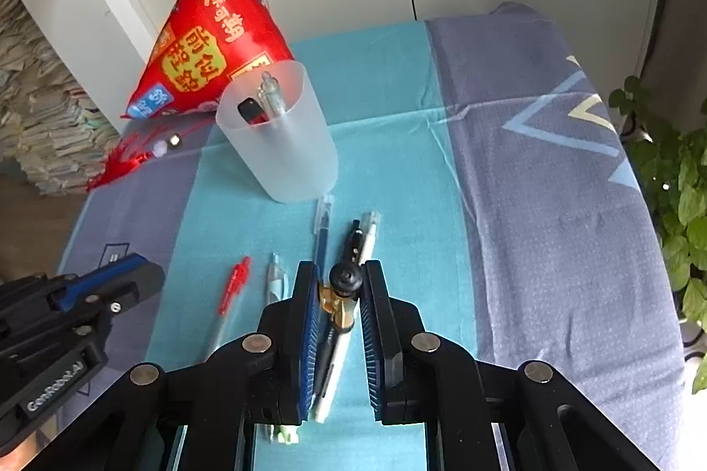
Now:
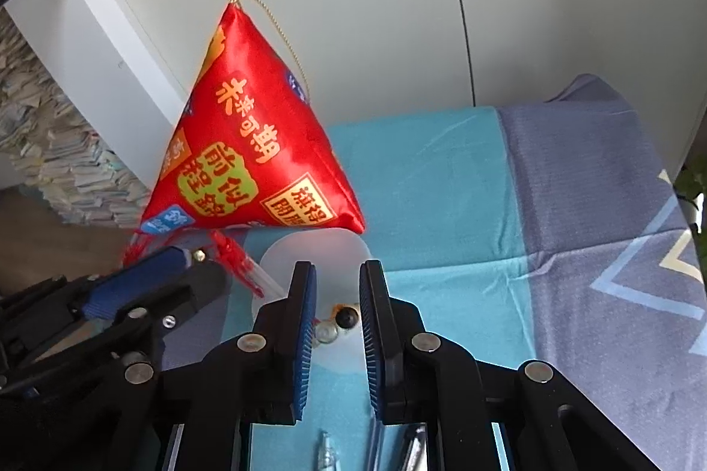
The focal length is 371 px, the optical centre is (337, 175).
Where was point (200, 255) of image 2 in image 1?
[175, 140]
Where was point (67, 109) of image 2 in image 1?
[52, 66]
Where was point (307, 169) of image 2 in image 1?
[265, 49]
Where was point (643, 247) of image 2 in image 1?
[551, 102]
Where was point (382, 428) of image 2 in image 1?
[325, 242]
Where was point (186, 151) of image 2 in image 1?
[171, 38]
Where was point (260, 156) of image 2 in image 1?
[229, 36]
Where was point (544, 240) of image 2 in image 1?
[460, 96]
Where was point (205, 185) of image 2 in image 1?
[185, 62]
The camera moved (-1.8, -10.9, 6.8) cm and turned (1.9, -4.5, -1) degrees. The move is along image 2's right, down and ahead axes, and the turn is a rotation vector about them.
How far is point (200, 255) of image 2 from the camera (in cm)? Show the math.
Same point in image 1: (175, 140)
Lens distortion: too large to triangulate
Depth ≈ 34.2 cm
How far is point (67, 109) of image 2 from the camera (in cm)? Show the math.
Same point in image 1: (52, 66)
Lens distortion: too large to triangulate
Depth ≈ 78.6 cm
